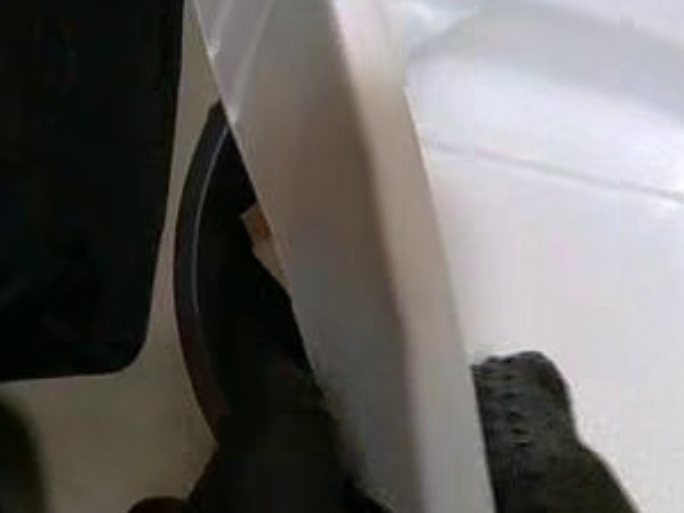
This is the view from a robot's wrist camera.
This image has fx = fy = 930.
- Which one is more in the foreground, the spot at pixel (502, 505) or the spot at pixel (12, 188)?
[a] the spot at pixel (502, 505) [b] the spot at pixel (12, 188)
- [a]
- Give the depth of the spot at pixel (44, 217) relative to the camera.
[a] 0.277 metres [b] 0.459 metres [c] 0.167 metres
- [b]
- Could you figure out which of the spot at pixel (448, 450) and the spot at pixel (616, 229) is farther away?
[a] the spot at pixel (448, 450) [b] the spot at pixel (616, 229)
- [b]
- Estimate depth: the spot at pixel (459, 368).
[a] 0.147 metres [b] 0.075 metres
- [b]
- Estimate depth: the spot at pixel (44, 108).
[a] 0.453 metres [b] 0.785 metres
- [a]
